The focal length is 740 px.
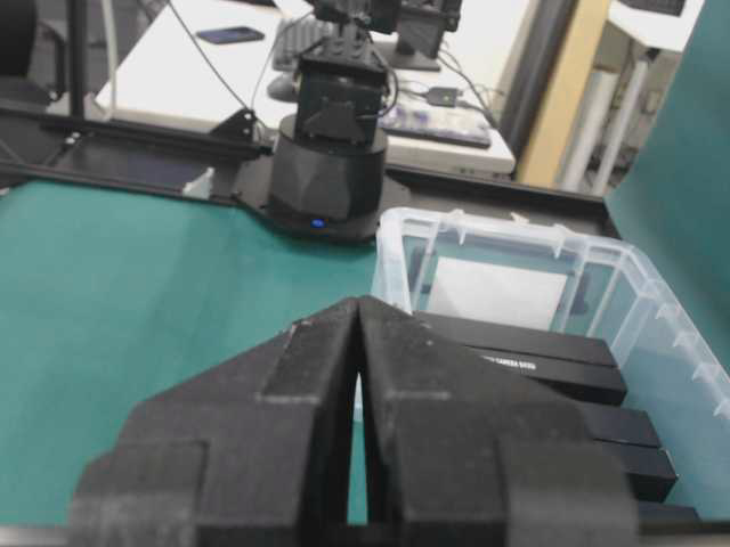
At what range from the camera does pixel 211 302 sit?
66.2 centimetres

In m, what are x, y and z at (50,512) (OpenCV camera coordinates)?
(-0.186, 0.138, 0.446)

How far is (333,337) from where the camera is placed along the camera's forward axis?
4.82 inches

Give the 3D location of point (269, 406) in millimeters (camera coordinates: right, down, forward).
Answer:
(-12, 16, 95)

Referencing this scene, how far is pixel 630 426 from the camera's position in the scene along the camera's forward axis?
1.386 ft

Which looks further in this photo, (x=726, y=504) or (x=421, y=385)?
(x=726, y=504)

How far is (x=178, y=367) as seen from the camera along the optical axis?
57.8 centimetres

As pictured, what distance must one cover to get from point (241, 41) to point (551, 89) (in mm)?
772

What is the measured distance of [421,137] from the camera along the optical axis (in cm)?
116.2

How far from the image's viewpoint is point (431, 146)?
114.7 cm

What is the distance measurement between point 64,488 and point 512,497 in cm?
44.6

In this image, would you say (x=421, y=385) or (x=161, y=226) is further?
(x=161, y=226)

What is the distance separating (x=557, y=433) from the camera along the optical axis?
8.3 centimetres

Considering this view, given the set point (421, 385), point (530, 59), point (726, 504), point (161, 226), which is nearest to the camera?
point (421, 385)

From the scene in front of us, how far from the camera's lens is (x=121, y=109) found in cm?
105.6

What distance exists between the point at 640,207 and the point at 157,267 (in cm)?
54.9

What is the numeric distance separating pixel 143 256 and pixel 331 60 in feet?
0.89

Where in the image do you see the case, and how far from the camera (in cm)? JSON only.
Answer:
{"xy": [502, 245], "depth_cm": 52.0}
